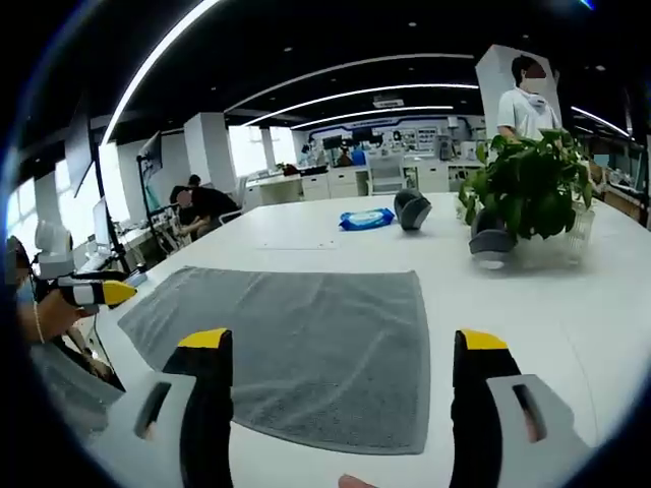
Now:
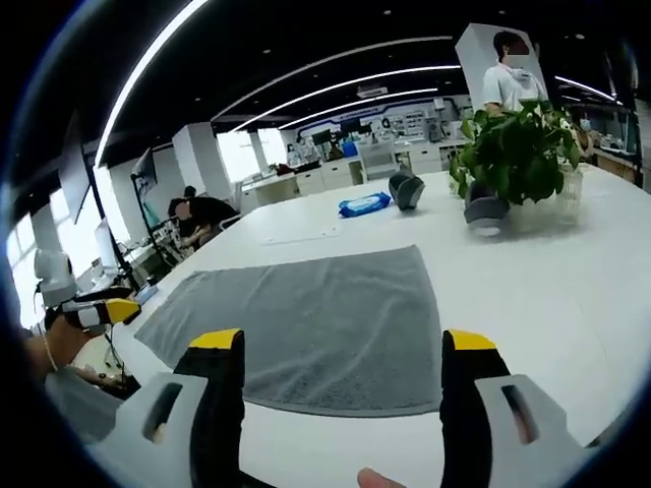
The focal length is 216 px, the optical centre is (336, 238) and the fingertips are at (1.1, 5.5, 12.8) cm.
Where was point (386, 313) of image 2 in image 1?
[375, 345]
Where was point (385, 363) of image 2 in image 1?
[367, 399]
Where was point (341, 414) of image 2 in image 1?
[315, 445]
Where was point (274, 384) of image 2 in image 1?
[248, 403]
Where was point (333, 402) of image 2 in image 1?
[308, 431]
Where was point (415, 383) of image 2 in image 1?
[395, 424]
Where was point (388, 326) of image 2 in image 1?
[375, 360]
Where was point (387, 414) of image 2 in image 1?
[362, 451]
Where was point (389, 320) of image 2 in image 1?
[377, 353]
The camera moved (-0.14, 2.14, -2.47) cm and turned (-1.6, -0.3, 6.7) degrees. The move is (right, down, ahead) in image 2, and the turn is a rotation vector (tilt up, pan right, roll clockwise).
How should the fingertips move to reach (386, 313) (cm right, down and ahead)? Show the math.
Match in image 1: (375, 345)
Lens distortion: too large to triangulate
Depth ≈ 29.6 cm
Right of the camera ≈ 7.3 cm
Down from the camera ≈ 11.1 cm
Offset = (right, down, depth) − fingertips = (7.3, 11.1, 29.6) − (1.1, 5.5, 12.8) = (6.2, 5.6, 16.8) cm
Between the fingers? no
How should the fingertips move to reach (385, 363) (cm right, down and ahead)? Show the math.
Match in image 1: (367, 399)
Lens distortion: too large to triangulate
Depth ≈ 22.0 cm
Right of the camera ≈ 5.8 cm
Down from the camera ≈ 14.9 cm
Offset = (right, down, depth) − fingertips = (5.8, 14.9, 22.0) − (1.1, 5.5, 12.8) = (4.7, 9.4, 9.2) cm
Between the fingers? no
